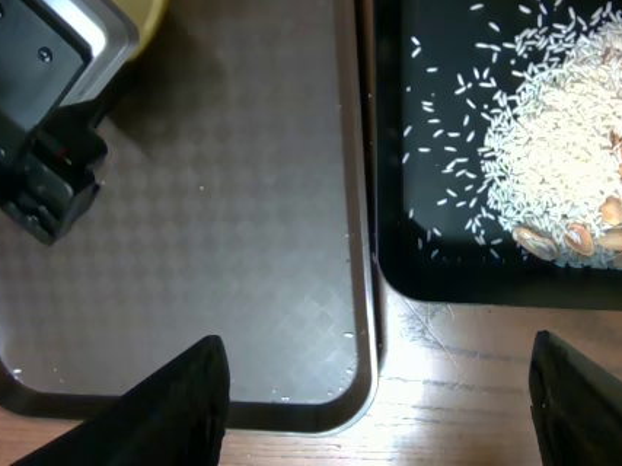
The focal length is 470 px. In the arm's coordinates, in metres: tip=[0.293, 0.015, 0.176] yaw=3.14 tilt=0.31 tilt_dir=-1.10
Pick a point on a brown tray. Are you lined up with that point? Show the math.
Brown tray: pixel (217, 242)
Spot straight below the gripper: (417, 212)
Offset right in the picture ≈ -0.126 m
Offset up in the picture ≈ -0.023 m
Picture right, in the arm's axes = (cos(yaw), sin(yaw)) = (cos(3.14), sin(3.14)) = (-1.000, 0.002)
Picture up, in the arm's axes = (-sin(yaw), cos(yaw)) = (-0.002, -1.000)
Move = offset right * picture right + offset up * picture up = -0.126 * (-1.000, 0.002) + (-0.023) * (-0.002, -1.000) = (0.126, 0.023) m
New position = tip + move = (0.293, 0.015) + (0.126, 0.023) = (0.419, 0.038) m
Length of the move = sqrt(0.126^2 + 0.023^2) = 0.128 m
Lined up (within 0.02 m)? 0.128 >= 0.02, so no
